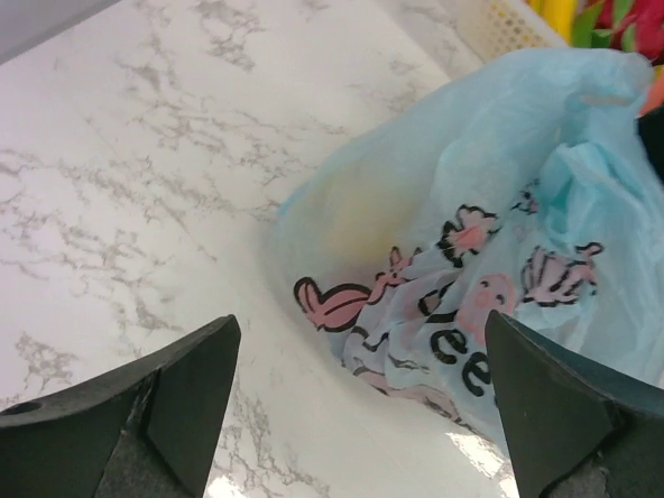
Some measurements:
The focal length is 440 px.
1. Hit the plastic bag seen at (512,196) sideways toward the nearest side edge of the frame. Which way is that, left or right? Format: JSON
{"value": "right"}
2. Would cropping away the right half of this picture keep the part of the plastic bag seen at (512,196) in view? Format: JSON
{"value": "no"}
